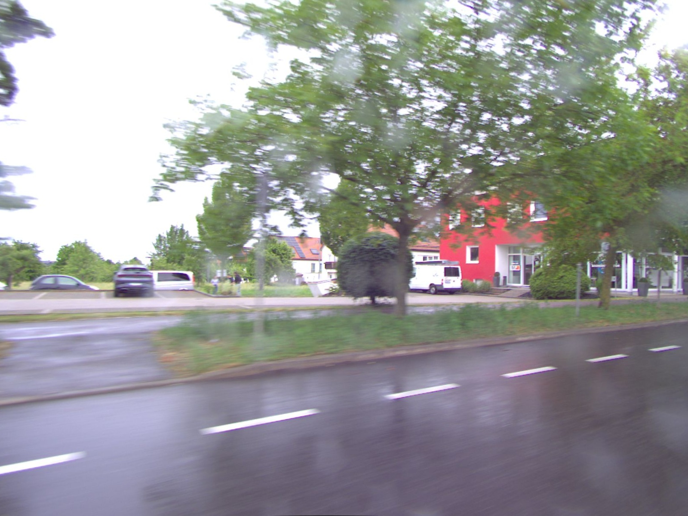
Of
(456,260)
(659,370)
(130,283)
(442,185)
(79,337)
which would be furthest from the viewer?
(456,260)

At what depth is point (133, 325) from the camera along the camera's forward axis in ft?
27.7

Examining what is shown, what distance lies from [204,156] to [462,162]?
15.3ft

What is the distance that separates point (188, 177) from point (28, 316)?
5.40 meters

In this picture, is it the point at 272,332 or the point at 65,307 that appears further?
the point at 65,307

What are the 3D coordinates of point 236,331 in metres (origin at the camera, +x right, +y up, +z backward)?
(-1.85, -1.20, -7.18)

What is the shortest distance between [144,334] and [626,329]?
10445 millimetres

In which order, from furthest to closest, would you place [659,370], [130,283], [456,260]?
1. [456,260]
2. [130,283]
3. [659,370]

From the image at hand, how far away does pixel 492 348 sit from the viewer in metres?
8.68

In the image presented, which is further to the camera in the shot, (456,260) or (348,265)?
(456,260)

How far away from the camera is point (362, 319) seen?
7.81 metres

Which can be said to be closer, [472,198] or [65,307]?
[472,198]

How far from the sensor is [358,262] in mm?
14029

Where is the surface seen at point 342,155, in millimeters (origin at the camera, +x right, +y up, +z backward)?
(-29, 1344, -5776)

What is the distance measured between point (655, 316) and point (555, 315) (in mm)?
3527

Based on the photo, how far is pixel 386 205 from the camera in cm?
794

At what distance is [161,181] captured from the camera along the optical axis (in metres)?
7.91

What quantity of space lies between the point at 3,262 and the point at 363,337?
104 ft

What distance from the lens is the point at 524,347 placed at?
300 inches

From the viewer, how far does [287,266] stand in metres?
52.0

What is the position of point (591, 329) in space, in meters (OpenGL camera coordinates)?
(5.47, -1.53, -9.60)

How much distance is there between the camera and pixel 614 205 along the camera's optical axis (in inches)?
435

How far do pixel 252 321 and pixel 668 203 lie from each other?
37.4ft
